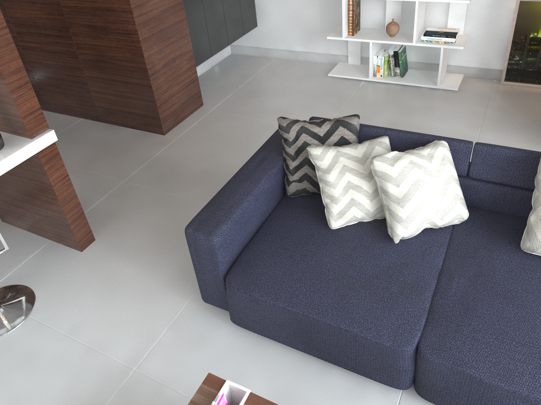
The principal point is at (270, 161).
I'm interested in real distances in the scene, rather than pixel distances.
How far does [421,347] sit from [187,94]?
2.83 meters

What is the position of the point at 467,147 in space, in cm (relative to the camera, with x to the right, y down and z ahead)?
(90, -6, 214)

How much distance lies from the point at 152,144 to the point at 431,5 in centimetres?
257

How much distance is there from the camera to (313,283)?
1.91 metres

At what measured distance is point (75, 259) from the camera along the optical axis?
263 centimetres

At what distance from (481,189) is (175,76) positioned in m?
2.46

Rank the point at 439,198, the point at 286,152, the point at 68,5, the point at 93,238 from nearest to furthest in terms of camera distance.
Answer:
the point at 439,198, the point at 286,152, the point at 93,238, the point at 68,5

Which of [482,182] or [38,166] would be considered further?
[38,166]

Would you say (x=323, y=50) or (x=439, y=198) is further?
(x=323, y=50)

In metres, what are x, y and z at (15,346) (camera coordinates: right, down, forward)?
(-1.19, 0.87, 2.18)

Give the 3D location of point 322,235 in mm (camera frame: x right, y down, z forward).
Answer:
(235, 343, 2128)

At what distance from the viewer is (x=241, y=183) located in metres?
2.22

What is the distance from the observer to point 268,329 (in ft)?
6.54

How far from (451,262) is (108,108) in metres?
2.99

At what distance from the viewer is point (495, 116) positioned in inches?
137

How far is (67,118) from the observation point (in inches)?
164

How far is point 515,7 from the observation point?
3604 millimetres

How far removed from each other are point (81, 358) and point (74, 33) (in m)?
2.49

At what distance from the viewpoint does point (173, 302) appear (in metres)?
2.31

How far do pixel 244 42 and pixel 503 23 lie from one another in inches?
98.1

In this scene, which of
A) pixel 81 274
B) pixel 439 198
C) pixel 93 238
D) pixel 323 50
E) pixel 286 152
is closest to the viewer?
pixel 439 198

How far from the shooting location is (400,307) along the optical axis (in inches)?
70.5

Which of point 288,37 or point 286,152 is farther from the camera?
point 288,37
